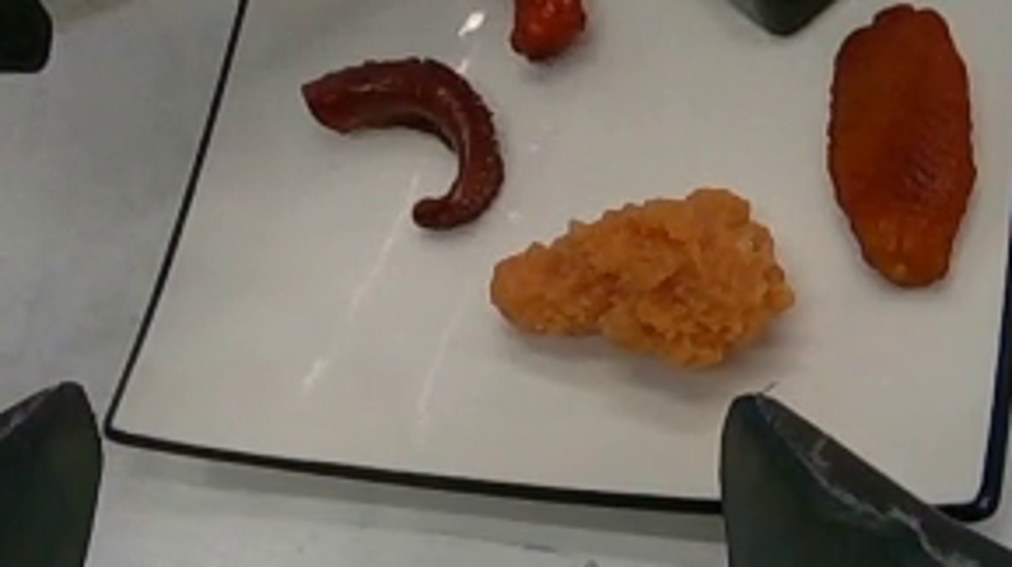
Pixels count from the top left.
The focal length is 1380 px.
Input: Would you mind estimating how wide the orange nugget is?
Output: approx. 3.3 cm
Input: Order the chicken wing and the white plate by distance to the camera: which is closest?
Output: the chicken wing
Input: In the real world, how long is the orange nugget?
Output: approx. 6.4 cm
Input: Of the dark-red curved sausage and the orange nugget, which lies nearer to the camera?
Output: the orange nugget
